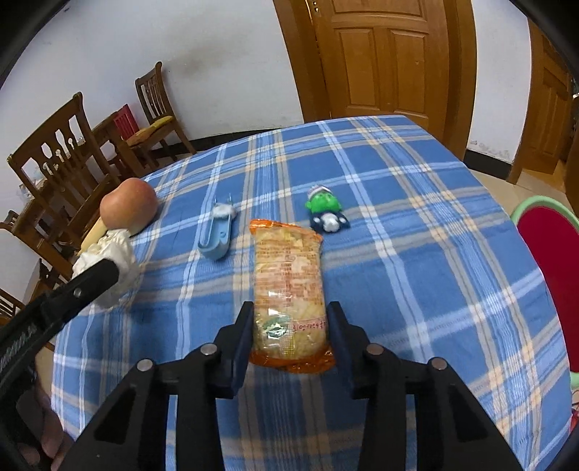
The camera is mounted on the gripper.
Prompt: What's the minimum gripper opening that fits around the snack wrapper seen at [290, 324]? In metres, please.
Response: Approximately 0.038 metres.

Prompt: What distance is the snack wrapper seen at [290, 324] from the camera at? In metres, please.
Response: Approximately 0.104 metres.

